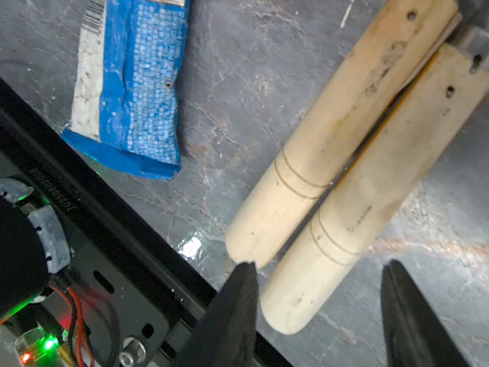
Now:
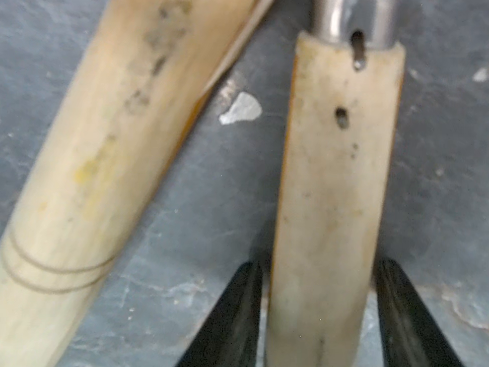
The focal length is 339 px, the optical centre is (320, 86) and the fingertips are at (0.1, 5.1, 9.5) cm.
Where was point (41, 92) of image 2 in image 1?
[286, 83]
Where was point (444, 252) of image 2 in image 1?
out of view
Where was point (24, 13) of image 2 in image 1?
[290, 40]
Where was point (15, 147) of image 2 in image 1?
[263, 114]
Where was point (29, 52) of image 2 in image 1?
[286, 60]
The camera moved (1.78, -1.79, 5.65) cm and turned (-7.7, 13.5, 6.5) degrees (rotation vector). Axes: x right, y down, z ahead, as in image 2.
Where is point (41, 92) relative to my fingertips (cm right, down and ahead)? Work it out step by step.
Match in image 1: (286, 83)
Lens distortion: small
Without the rotation = (286, 83) rotated by (7.7, -13.5, -6.5) degrees = (198, 44)
Shift in x = 198 - 41 = 157 px
Pixels from centre = 198 - 320 = -122 px
Depth = (focal length · move right - pixels from centre · move ahead) / shift = (339 · 1.78 - (-122) · 5.65) / 157 = (603.42 - (-689.3)) / 157 = 1292.72 / 157 = 8.2 cm
Right of the camera = (x - centre x) · depth / focal length = (41 - 320) · 8.2 / 339 = -6.7 cm
Down from the camera = (y - centre y) · depth / focal length = (92 - 86) · 8.2 / 339 = 0.1 cm
From the fingertips = (right, down, depth) - fingertips = (-6.7, 0.1, 8.2) - (0.1, 5.1, 9.5) = (-6.8, -5.0, -1.3) cm
Between the fingers? no
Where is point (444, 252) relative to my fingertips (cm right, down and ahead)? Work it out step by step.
Match in image 1: out of view, so can't triangulate
Depth by eye ≈ 9.3 cm
Right of the camera ≈ 3.4 cm
Down from the camera ≈ 4.2 cm
From the fingertips = (right, down, depth) - fingertips = (3.4, 4.2, 9.3) - (0.1, 5.1, 9.5) = (3.3, -0.9, -0.2) cm
Between the fingers? maybe
